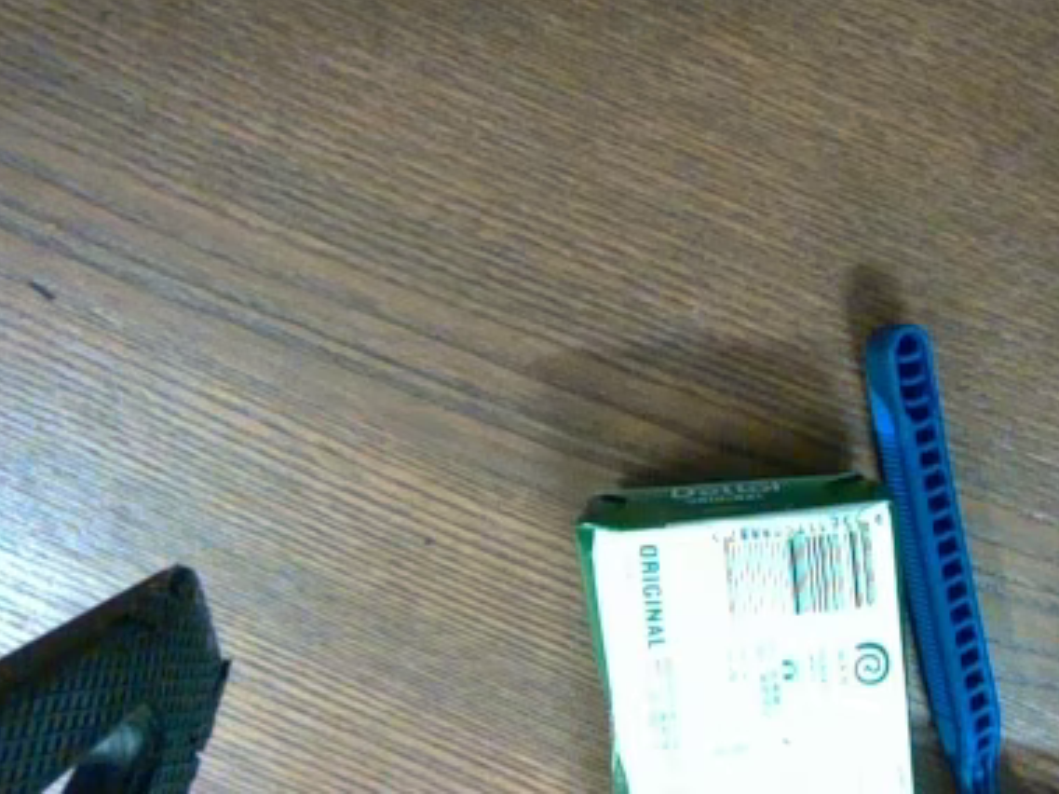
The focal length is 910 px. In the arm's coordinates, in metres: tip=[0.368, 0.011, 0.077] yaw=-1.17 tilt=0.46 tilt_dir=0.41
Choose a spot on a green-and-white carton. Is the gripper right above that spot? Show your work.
Green-and-white carton: pixel (744, 596)
Where the gripper would land: (657, 462)
Gap right in the image ≈ 0.015 m
Gap up in the image ≈ -0.017 m
Image right, in the arm's axes = (cos(yaw), sin(yaw)) = (cos(-1.17), sin(-1.17)) = (0.390, -0.921)
Image up, in the arm's axes = (-sin(yaw), cos(yaw)) = (0.921, 0.390)
Move = gap right × image right + gap up × image up = 0.015 × (0.390, -0.921) + (-0.017) × (0.921, 0.390) = (-0.010, -0.020) m
New position = tip + move = (0.368, 0.011) + (-0.010, -0.020) = (0.358, -0.009) m
Distance to move = √((-0.010)² + (-0.020)²) = 0.022 m
Lined up (within 0.02 m)? 0.022 ≥ 0.02, so no
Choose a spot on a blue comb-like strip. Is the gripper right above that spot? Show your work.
Blue comb-like strip: pixel (898, 350)
Where the gripper would land: (657, 462)
Gap right in the image ≈ 0.046 m
Gap up in the image ≈ 0.024 m
Image right, in the arm's axes = (cos(yaw), sin(yaw)) = (cos(-1.17), sin(-1.17)) = (0.390, -0.921)
Image up, in the arm's axes = (-sin(yaw), cos(yaw)) = (0.921, 0.390)
Move = gap right × image right + gap up × image up = 0.046 × (0.390, -0.921) + 0.024 × (0.921, 0.390) = (0.040, -0.033) m
New position = tip + move = (0.368, 0.011) + (0.040, -0.033) = (0.408, -0.022) m
Distance to move = √(0.040² + (-0.033)²) = 0.052 m
Lined up (within 0.02 m)? 0.052 ≥ 0.02, so no
